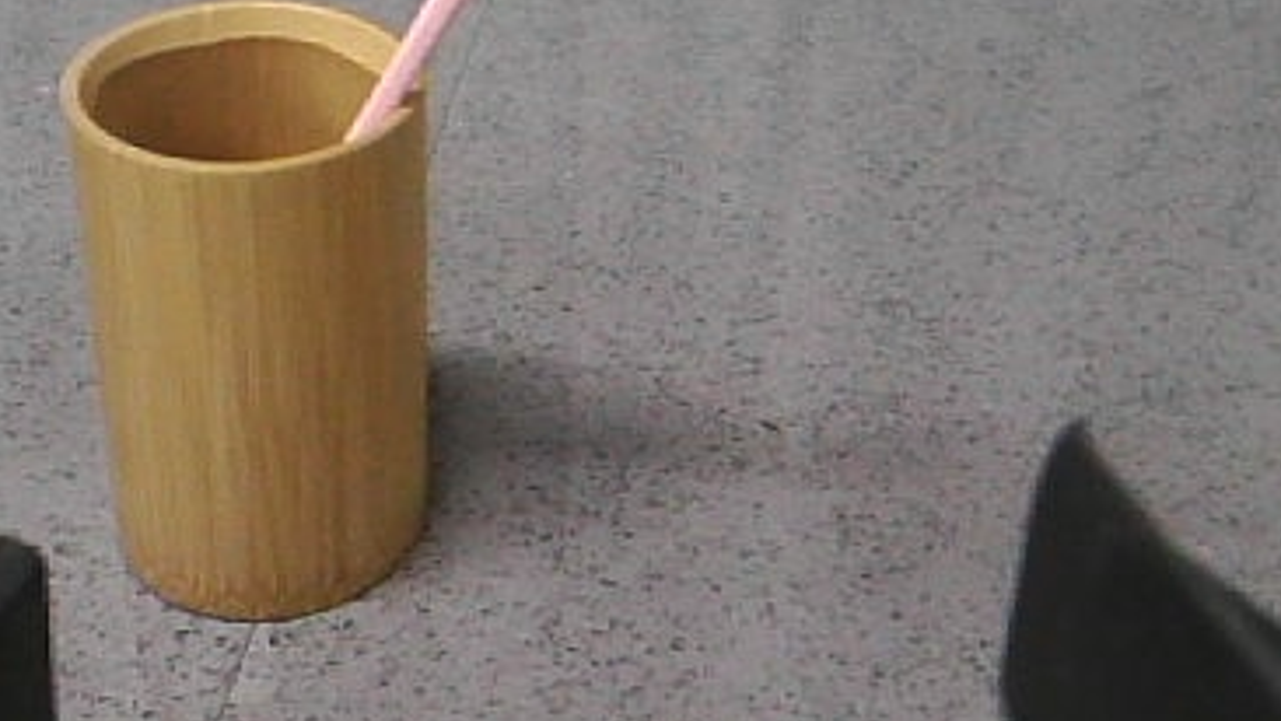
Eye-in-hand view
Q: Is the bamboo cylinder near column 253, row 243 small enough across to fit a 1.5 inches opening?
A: no
